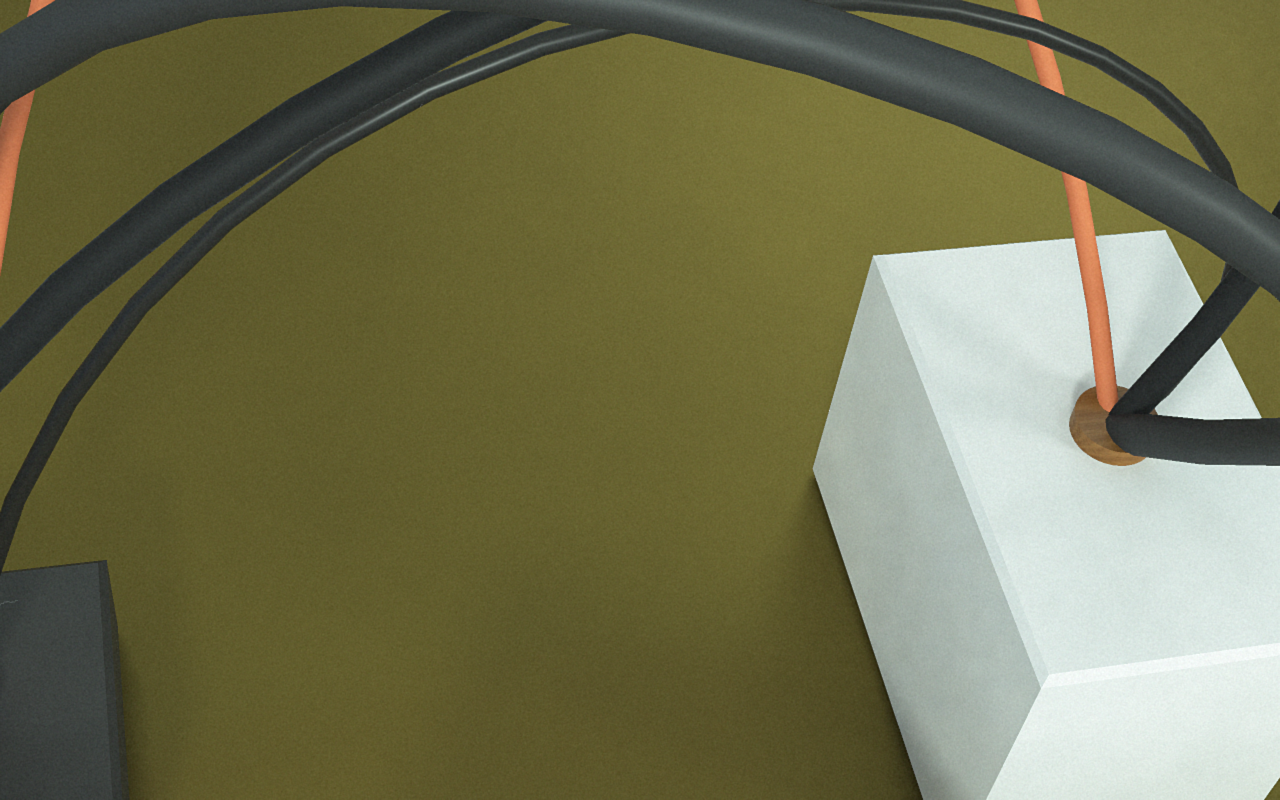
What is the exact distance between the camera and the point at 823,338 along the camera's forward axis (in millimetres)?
613

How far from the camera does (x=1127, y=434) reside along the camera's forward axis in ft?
1.524

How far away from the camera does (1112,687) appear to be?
0.440 m

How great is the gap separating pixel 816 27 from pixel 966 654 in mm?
232

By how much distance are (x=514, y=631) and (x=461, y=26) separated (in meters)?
0.259

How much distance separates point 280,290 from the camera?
60.2 cm

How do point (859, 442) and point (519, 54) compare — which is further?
point (859, 442)

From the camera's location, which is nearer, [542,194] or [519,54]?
[519,54]

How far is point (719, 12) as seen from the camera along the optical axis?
0.277 meters

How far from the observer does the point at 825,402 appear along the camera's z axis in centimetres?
59.7

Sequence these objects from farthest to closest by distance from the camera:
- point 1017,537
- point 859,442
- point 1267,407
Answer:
point 1267,407 > point 859,442 > point 1017,537

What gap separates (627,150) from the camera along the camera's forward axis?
656 mm

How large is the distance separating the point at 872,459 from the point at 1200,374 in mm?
86

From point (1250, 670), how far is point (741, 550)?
156mm

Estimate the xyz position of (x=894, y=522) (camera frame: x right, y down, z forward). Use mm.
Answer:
(65, 31, 515)

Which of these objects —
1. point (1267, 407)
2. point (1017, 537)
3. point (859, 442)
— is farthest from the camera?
point (1267, 407)

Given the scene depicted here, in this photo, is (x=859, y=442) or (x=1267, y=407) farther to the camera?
(x=1267, y=407)

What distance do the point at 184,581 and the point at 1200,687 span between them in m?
0.259

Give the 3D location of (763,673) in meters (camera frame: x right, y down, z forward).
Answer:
(0.033, 0.072, 0.535)

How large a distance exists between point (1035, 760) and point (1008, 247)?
0.132 meters

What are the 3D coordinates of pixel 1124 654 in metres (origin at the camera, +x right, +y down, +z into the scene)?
(0.105, 0.055, 0.439)

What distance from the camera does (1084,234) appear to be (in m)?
0.470

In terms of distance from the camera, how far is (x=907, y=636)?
513mm
